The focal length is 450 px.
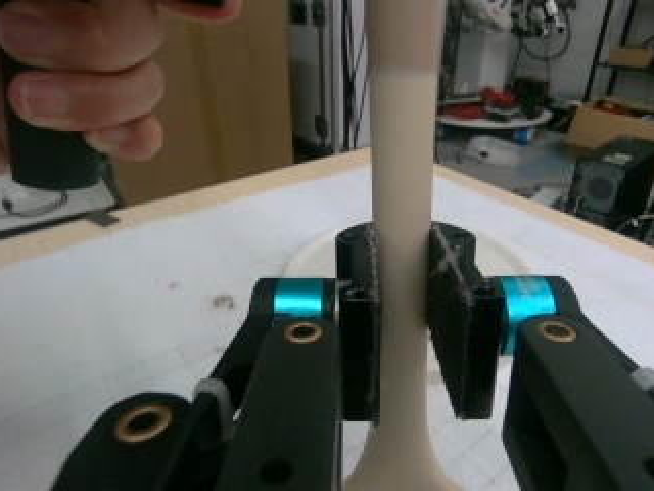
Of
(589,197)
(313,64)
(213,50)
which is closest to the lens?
(589,197)

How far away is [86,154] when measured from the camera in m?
0.17

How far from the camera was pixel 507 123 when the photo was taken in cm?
256.8

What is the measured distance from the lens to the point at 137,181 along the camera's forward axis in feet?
5.29

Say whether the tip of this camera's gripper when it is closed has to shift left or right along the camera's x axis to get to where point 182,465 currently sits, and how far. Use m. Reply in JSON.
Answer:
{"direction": "left", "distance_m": 0.033}

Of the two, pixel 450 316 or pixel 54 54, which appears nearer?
pixel 450 316

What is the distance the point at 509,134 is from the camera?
8.731 feet

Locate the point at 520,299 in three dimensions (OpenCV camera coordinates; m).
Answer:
(0.034, 0.009, 0.075)

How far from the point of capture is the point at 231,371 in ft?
0.24

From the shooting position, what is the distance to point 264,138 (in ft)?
6.09

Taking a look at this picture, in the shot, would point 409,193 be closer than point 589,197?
Yes

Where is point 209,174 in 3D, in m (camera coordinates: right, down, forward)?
(-0.457, -0.277, 1.775)

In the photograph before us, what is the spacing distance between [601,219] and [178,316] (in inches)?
60.71

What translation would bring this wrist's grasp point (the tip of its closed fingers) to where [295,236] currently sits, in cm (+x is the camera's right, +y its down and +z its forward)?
(-4.7, -1.6, 33.9)

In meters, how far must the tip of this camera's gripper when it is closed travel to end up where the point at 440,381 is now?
0.20

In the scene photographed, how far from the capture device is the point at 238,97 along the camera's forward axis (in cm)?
171.7

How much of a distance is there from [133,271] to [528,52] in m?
3.33

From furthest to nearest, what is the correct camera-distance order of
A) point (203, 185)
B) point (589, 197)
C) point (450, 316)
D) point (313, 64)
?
1. point (313, 64)
2. point (203, 185)
3. point (589, 197)
4. point (450, 316)

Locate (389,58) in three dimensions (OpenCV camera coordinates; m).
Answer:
(0.012, -0.037, 0.087)

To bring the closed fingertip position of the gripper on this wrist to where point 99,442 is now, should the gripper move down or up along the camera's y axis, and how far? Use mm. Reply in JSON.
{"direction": "down", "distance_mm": 17}

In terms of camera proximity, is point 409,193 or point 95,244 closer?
point 409,193

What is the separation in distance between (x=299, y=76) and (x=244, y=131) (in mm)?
570

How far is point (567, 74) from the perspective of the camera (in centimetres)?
283.1

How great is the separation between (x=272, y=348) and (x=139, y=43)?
0.12 meters

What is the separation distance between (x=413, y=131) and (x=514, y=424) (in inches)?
2.28

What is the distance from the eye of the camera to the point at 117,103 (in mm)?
153

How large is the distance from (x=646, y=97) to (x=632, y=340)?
3.07 meters
